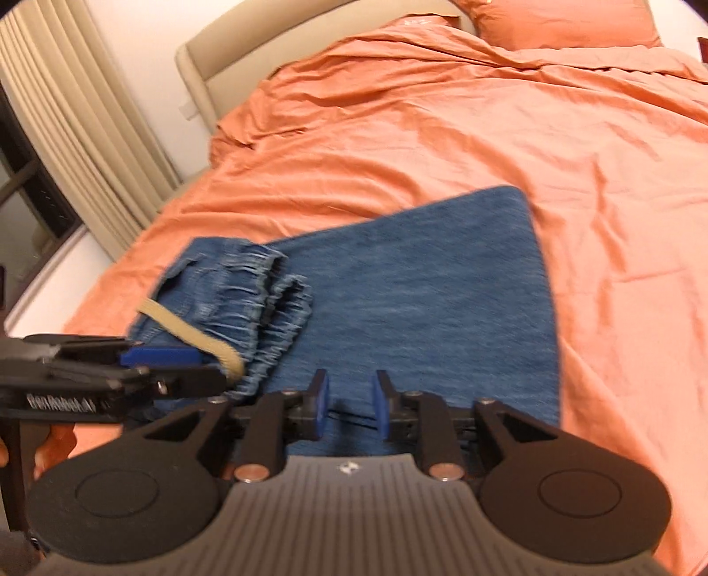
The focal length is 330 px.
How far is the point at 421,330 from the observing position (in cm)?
22.0

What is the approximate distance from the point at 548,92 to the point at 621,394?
56.4cm

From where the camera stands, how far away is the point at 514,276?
215 mm

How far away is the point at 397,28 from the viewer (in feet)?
2.283

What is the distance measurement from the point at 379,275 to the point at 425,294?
1.84 inches

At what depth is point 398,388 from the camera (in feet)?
0.641

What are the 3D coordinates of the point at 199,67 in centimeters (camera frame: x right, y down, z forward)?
(-70.0, -107.5, 114.2)

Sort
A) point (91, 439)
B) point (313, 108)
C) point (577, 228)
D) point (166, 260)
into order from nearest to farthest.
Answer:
1. point (577, 228)
2. point (91, 439)
3. point (166, 260)
4. point (313, 108)

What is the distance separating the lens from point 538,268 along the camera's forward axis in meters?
0.206

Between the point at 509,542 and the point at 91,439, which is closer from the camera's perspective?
the point at 509,542

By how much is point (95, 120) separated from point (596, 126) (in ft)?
6.411

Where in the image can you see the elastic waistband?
(266, 301)

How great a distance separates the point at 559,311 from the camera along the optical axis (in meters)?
0.185

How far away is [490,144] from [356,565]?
42.3 cm

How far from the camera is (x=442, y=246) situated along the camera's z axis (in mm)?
259

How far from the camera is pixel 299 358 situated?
24.2cm

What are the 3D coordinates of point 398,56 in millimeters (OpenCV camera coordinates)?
(128, -636, 695)

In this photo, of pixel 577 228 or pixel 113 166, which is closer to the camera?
pixel 577 228
